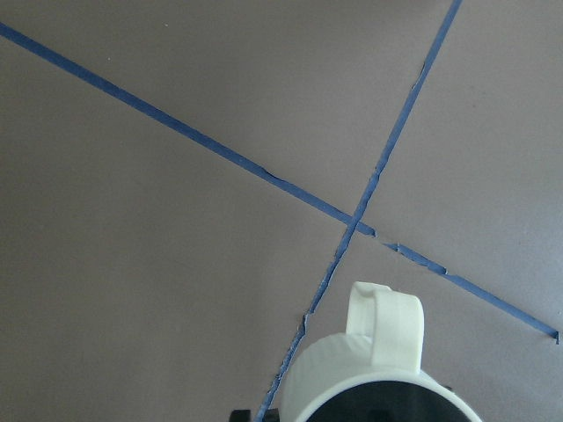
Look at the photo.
The scene depth at the spot at (158, 409) is 15.0 inches.
The scene depth at the spot at (419, 97) is 17.6 inches.
The scene depth at the spot at (505, 381) is 18.8 inches.
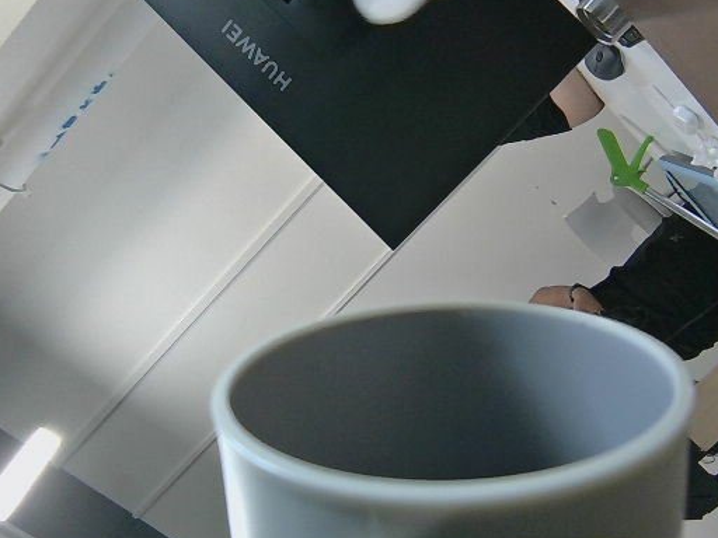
The scene depth at the spot at (269, 45) is 29.1 inches.
The scene depth at the spot at (166, 139) is 102.1 inches.
The scene depth at the spot at (303, 509) is 3.6 inches.
